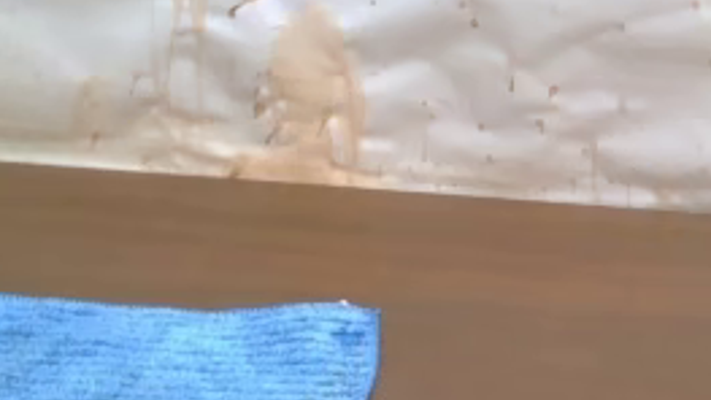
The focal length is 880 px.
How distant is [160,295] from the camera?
495mm

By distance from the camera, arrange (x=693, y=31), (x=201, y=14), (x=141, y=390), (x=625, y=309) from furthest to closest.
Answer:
1. (x=201, y=14)
2. (x=693, y=31)
3. (x=625, y=309)
4. (x=141, y=390)

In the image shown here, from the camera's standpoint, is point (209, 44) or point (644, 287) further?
point (209, 44)

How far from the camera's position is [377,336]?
17.40 inches

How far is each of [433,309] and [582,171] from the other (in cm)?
18.7

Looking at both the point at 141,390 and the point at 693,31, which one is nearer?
the point at 141,390

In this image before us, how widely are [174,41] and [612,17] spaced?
284mm

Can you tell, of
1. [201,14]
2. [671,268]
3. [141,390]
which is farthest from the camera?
[201,14]

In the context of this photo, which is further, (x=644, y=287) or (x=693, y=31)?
(x=693, y=31)

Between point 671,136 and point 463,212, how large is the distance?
0.503 feet

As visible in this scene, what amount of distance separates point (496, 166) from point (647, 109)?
4.38 inches

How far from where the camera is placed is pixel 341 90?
61.3cm

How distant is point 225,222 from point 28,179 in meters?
0.146

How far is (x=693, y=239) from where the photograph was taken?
559mm

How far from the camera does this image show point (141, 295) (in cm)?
49.6

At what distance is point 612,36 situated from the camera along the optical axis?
0.571 meters

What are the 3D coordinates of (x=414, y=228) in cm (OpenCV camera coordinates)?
(4.0, 1.8, 57.1)

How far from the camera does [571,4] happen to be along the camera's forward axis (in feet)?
1.864

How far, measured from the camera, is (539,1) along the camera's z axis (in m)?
0.571

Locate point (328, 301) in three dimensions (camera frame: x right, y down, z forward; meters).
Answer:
(-0.013, 0.056, 0.488)

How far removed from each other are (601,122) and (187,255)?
281 millimetres

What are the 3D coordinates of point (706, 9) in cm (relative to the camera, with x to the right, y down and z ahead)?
(22.7, -12.6, 55.4)

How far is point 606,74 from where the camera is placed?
57.9 centimetres
